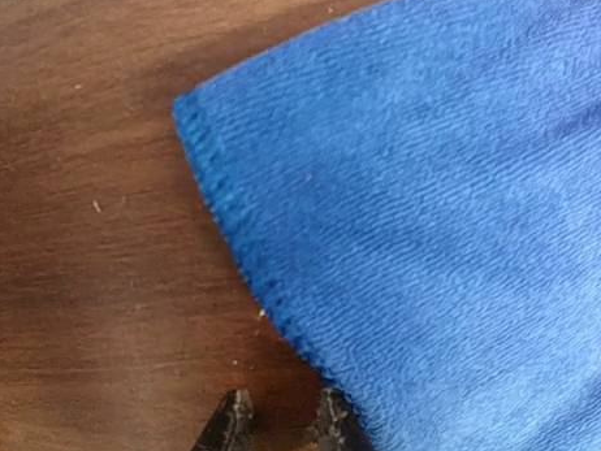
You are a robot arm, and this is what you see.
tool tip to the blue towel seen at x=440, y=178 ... 6.4 centimetres.
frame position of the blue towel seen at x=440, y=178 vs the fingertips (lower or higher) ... Higher.
